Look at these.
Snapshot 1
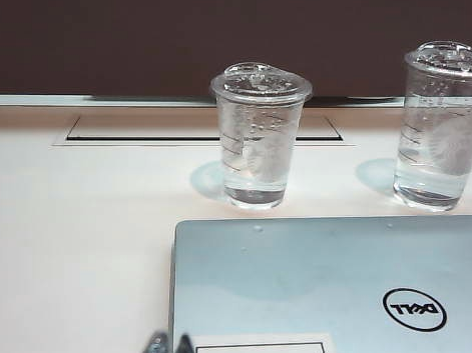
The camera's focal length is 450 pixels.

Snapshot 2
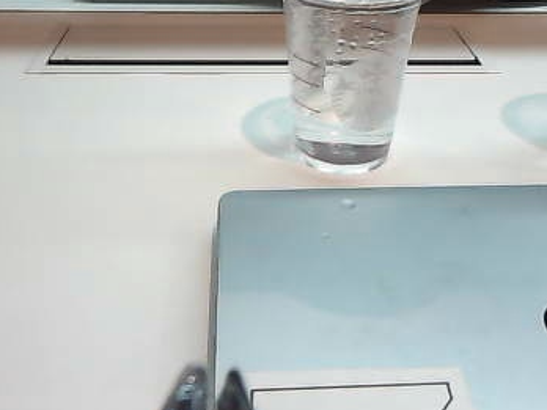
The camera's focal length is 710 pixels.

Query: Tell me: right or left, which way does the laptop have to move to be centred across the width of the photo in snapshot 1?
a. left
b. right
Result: a
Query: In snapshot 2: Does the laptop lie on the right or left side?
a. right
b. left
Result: a
